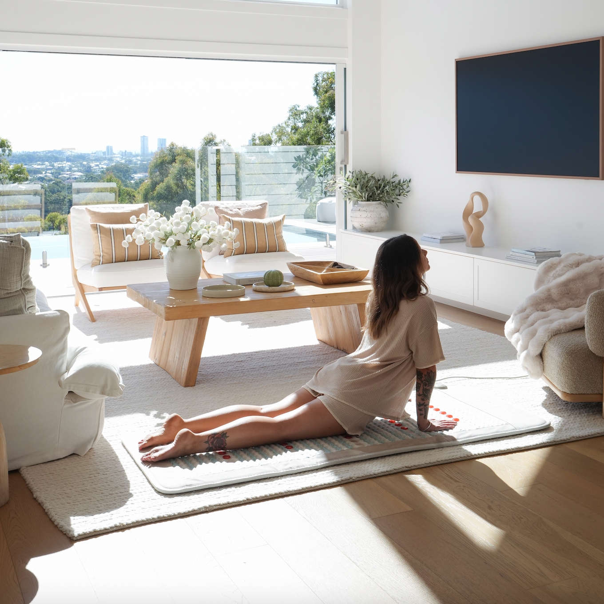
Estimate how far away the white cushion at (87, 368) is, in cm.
260.7
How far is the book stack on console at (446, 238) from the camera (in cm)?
589.5
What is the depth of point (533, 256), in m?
4.801
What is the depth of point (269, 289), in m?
3.994
